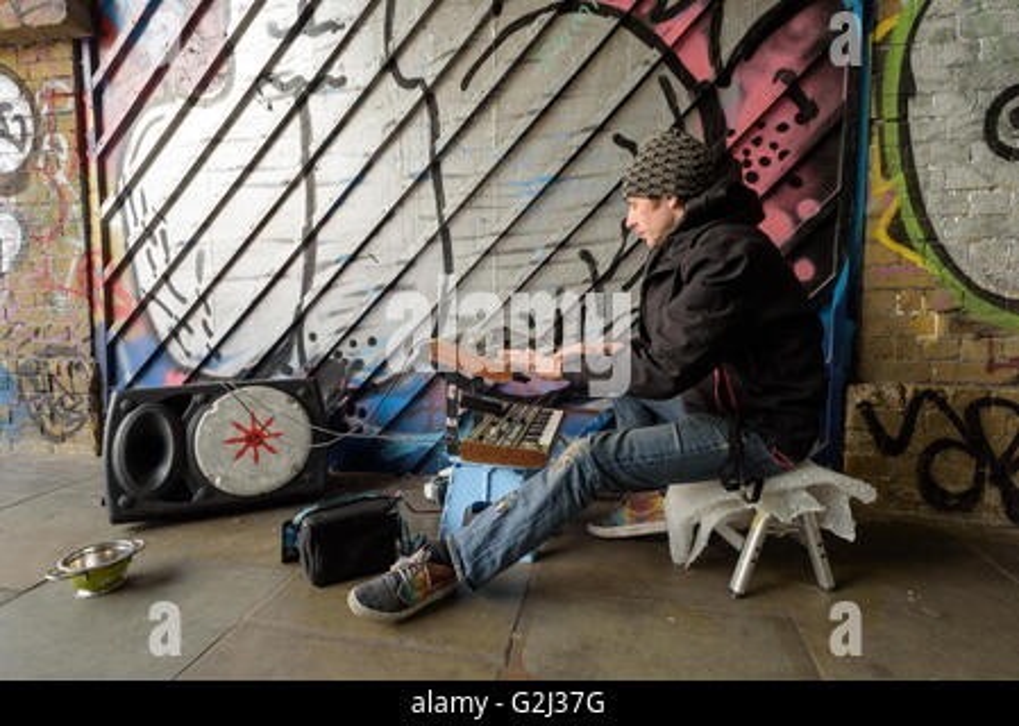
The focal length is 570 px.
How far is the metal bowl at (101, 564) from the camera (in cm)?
195.6
